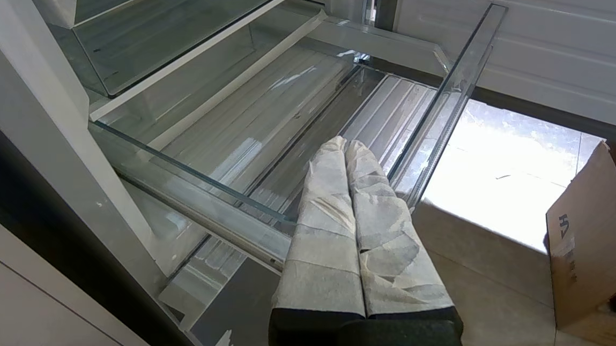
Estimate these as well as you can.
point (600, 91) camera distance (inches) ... 19.9
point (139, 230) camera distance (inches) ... 13.9
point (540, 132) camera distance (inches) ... 66.3
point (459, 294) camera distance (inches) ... 46.3
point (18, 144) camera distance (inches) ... 8.9
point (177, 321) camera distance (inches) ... 15.4
